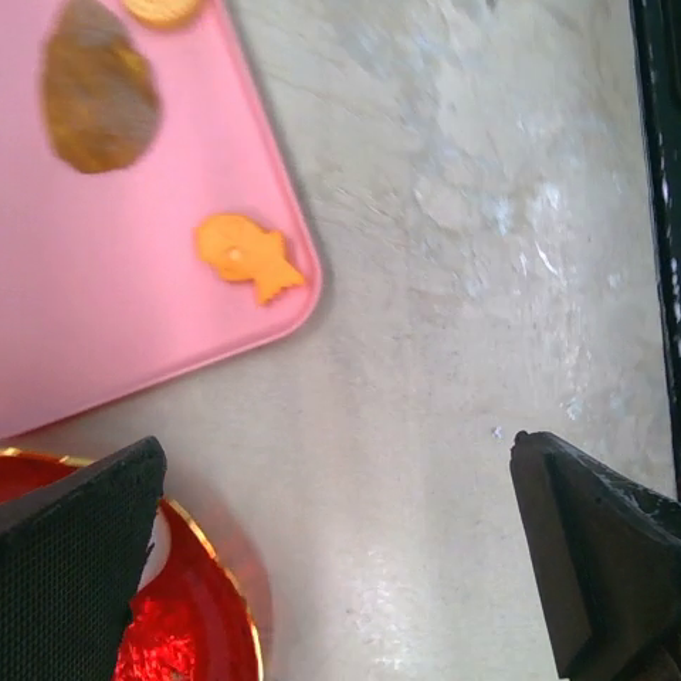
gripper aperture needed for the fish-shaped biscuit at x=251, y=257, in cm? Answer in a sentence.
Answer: The width of the fish-shaped biscuit at x=251, y=257 is 3.4 centimeters.
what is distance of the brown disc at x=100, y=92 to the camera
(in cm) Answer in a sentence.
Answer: The brown disc at x=100, y=92 lies at roughly 32.4 centimeters from the camera.
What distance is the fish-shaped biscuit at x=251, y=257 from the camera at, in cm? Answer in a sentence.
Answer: From where the picture was taken, the fish-shaped biscuit at x=251, y=257 is about 33.0 centimeters away.
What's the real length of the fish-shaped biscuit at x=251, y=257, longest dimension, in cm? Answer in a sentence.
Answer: Judging from the image, the fish-shaped biscuit at x=251, y=257 is about 6.2 centimeters long.
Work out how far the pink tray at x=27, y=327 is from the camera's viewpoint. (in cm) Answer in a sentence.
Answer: The range from the camera to the pink tray at x=27, y=327 is 33.6 centimeters.
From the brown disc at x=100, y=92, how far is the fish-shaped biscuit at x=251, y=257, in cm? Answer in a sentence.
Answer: distance from the brown disc at x=100, y=92 to the fish-shaped biscuit at x=251, y=257 is roughly 11.9 centimeters
